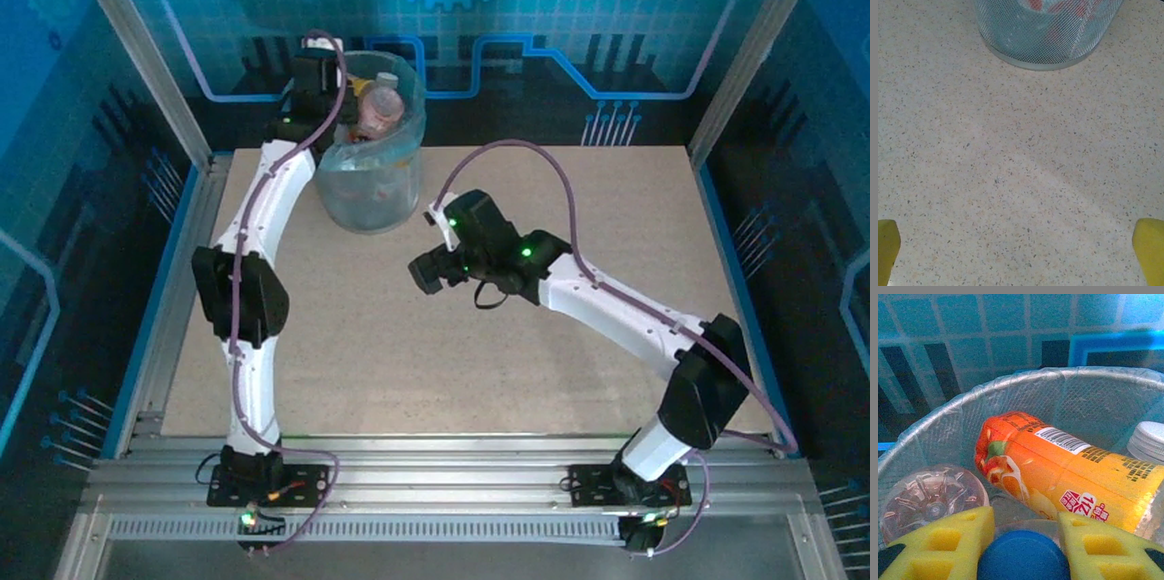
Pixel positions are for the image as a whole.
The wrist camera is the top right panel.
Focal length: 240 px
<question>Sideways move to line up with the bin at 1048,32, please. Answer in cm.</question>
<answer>4.5 cm right, approximately.</answer>
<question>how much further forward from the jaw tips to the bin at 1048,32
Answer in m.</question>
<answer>Still 0.274 m.</answer>
